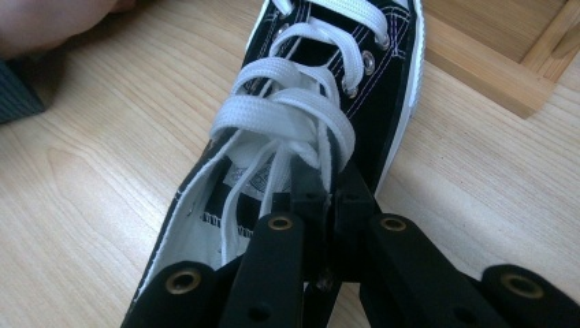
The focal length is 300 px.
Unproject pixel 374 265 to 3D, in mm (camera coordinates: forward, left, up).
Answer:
(71, -20, -25)

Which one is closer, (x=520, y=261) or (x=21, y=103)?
(x=520, y=261)

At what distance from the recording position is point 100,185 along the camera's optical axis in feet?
0.561

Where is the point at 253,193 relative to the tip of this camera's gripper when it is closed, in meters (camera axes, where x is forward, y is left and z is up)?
(0.009, 0.023, -0.006)

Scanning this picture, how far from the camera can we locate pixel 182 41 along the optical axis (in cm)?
19.6

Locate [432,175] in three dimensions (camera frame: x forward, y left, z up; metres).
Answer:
(0.158, -0.076, -0.006)

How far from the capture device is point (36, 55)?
0.199 meters

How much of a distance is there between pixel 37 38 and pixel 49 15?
1.7 cm

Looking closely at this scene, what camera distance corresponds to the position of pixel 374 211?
0.259ft

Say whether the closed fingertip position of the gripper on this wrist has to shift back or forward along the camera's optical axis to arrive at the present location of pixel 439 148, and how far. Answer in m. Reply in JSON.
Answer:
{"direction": "forward", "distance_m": 0.049}

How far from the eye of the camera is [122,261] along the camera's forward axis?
0.517 ft

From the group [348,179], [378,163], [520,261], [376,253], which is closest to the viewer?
[376,253]

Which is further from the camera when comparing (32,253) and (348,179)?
(32,253)

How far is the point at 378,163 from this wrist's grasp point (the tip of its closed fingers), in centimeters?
2.9

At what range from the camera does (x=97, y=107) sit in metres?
0.186

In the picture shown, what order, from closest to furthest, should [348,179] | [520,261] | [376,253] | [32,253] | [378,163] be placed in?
[376,253]
[348,179]
[378,163]
[520,261]
[32,253]

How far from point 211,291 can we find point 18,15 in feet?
0.590

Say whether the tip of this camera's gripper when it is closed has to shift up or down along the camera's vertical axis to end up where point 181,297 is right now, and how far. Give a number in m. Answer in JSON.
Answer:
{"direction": "down", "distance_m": 0.018}

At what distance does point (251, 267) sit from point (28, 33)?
0.602 feet

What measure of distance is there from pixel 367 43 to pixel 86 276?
181mm

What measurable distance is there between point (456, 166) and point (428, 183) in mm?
18

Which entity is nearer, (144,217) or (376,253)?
(376,253)

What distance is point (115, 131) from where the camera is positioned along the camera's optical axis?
18.0 centimetres

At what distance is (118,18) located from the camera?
20.6 centimetres

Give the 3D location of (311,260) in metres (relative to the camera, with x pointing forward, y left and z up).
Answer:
(0.081, -0.006, -0.027)

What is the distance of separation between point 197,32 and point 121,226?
131mm

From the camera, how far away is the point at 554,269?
5.53 inches
